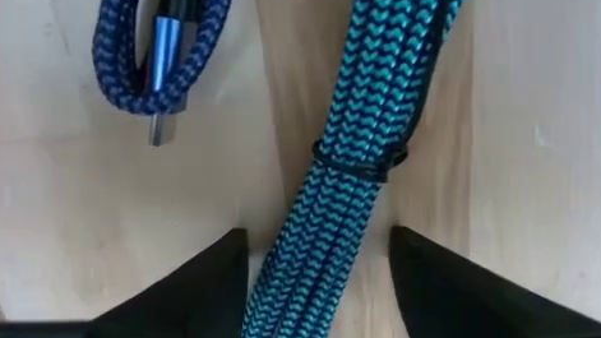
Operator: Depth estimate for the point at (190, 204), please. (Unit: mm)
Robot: Roughly 100 millimeters.
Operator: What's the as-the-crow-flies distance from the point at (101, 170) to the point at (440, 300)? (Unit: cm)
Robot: Around 8.0 centimeters, point to point.
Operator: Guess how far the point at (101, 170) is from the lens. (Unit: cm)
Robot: The point at (101, 170) sits about 9.6 centimeters away.
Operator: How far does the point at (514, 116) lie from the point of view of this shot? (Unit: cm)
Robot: The point at (514, 116) sits about 9.5 centimeters away.
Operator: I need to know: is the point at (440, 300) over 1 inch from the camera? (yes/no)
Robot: yes
